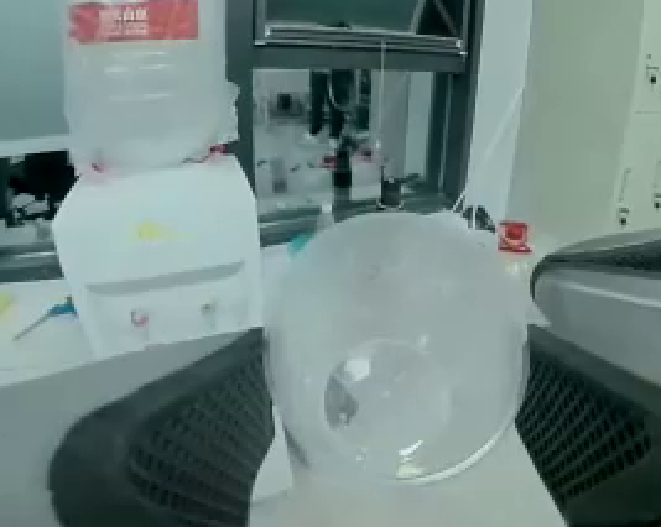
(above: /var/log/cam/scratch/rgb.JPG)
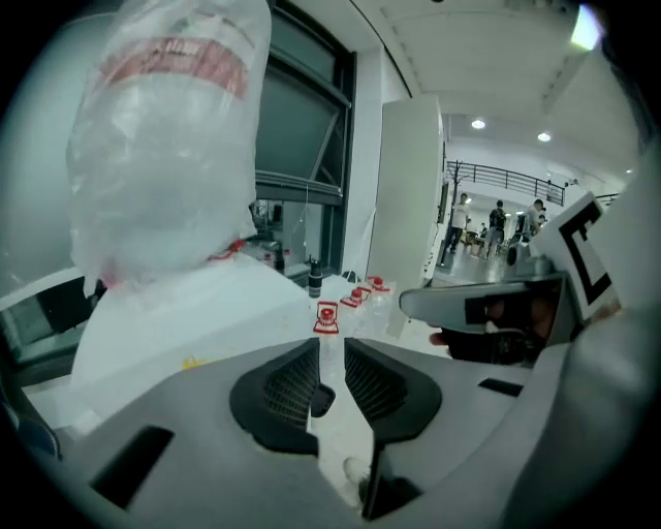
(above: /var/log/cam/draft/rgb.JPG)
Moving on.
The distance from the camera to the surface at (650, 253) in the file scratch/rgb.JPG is 13.2 centimetres.
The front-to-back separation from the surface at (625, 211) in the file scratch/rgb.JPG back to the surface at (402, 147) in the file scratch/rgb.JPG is 87.3 centimetres.
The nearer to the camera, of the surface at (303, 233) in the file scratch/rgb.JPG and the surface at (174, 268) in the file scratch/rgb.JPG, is the surface at (174, 268) in the file scratch/rgb.JPG.
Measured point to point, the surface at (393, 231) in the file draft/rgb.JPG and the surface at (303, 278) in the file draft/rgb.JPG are 77.7 centimetres apart.
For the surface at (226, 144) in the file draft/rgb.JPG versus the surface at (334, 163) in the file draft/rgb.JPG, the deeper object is the surface at (334, 163) in the file draft/rgb.JPG.
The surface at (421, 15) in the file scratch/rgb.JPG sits 131.8 centimetres from the camera.
